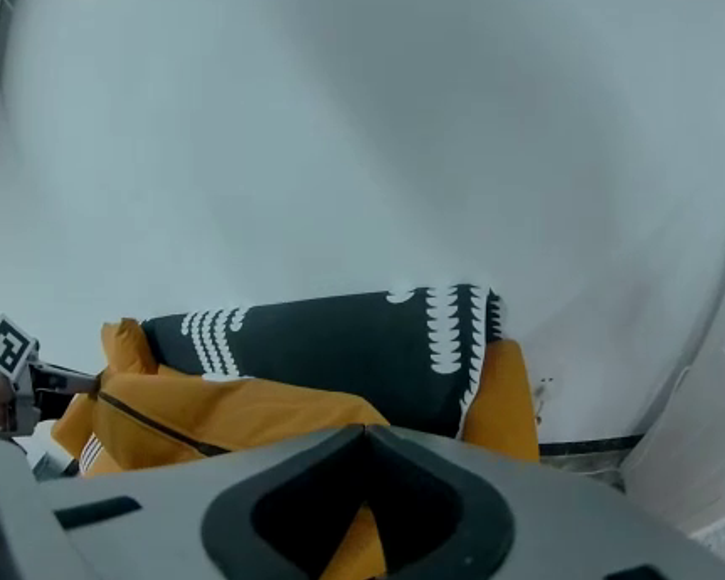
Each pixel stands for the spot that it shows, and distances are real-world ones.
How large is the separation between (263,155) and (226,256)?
0.845ft

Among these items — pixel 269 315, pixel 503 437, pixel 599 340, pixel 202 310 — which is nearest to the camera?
pixel 503 437

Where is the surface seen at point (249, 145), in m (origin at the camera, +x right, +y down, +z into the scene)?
(-0.188, -0.242, 0.372)

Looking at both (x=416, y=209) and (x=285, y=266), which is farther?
(x=285, y=266)

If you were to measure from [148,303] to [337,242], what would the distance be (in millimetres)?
870

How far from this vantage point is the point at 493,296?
37.8 centimetres

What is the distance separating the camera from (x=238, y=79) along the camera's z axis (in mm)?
312

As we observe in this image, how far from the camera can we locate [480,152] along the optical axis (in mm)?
282

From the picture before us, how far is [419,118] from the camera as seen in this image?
28.3 centimetres

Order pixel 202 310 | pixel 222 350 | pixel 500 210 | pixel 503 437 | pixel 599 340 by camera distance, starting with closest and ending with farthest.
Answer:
pixel 503 437
pixel 500 210
pixel 599 340
pixel 222 350
pixel 202 310

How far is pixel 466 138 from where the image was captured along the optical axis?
0.28 metres

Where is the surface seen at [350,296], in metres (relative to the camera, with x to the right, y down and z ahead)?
(-0.022, 0.012, 0.461)

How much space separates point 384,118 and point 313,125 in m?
0.10

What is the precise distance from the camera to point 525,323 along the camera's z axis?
0.39 m

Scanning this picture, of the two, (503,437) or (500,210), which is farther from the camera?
(500,210)

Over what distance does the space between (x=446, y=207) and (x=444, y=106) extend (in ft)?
0.43

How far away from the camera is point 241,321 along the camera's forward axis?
22.05 inches

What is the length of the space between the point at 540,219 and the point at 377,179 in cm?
23.4

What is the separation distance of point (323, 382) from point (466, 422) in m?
0.28

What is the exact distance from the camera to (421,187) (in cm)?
33.2

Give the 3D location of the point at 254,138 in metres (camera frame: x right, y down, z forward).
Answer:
(-0.175, -0.247, 0.363)

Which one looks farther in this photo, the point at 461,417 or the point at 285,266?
the point at 285,266

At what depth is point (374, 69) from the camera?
0.865ft
